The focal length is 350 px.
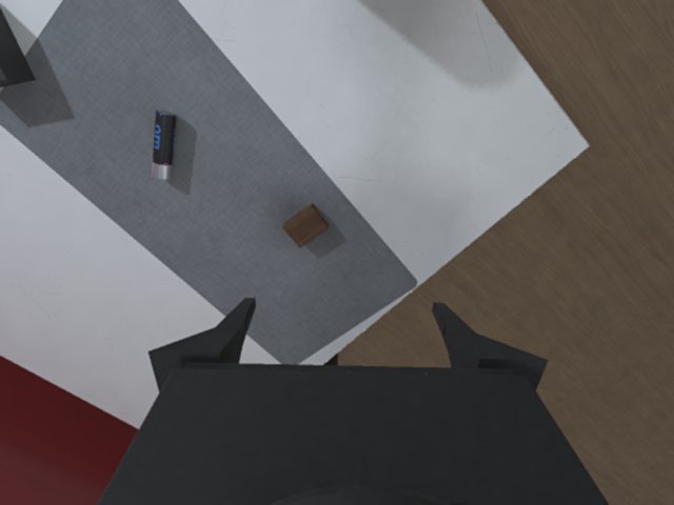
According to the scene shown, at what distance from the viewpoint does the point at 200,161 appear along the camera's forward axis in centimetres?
36.4

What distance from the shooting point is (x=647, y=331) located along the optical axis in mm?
1516

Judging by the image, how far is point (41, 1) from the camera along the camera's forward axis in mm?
306

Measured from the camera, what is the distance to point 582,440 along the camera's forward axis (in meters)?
1.82

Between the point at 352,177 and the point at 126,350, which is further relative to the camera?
the point at 126,350

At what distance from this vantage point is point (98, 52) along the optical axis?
322 millimetres

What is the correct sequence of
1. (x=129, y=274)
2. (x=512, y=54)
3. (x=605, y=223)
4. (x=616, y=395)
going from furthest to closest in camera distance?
(x=616, y=395) → (x=605, y=223) → (x=129, y=274) → (x=512, y=54)

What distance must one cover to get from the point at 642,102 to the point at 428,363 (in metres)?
1.26

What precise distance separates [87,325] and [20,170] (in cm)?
20.5

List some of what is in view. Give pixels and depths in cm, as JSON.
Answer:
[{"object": "battery", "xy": [163, 144], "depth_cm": 34.0}, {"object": "block", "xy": [305, 225], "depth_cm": 37.5}]

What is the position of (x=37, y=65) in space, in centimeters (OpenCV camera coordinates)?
(-28.4, -17.7, 32.8)

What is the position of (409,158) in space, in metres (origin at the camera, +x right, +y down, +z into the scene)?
(0.075, -0.098, 0.359)

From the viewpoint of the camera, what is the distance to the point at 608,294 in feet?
4.71

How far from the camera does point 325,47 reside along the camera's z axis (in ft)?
1.04

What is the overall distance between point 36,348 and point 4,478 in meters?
0.18

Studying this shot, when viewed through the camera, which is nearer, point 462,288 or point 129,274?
point 129,274

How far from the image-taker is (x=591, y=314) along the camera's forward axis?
4.860 feet

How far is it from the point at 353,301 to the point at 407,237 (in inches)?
4.19
